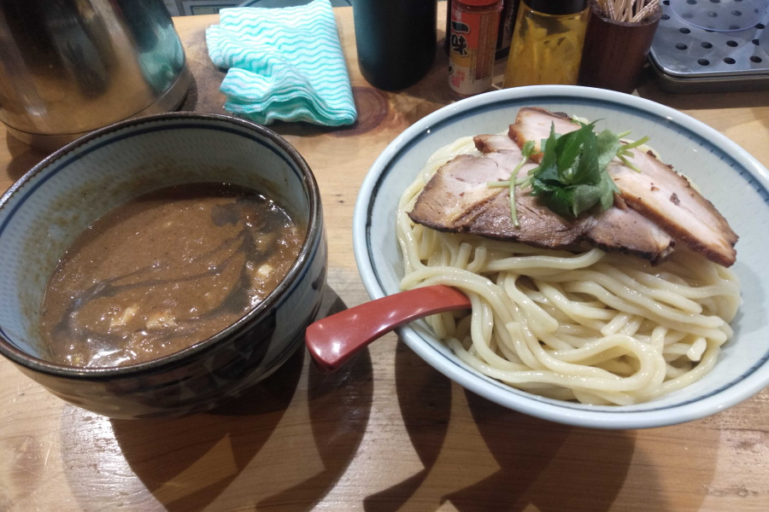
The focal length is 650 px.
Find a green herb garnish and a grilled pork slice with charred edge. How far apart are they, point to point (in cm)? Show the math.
Green herb garnish: pixel (572, 171), depth: about 31.7 cm
Grilled pork slice with charred edge: pixel (534, 218), depth: about 32.1 cm
Offset across the image: about 2.8 cm
Depth offset = 32.1 - 31.7 = 0.4 cm
Distance = sqrt(offset across the image^2 + depth offset^2) = sqrt(2.8^2 + 0.4^2) = 2.8 cm
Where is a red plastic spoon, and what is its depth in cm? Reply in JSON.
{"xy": [374, 322], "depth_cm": 28.7}
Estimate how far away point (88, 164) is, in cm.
33.9
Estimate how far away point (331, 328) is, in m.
0.28
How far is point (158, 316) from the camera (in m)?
0.31
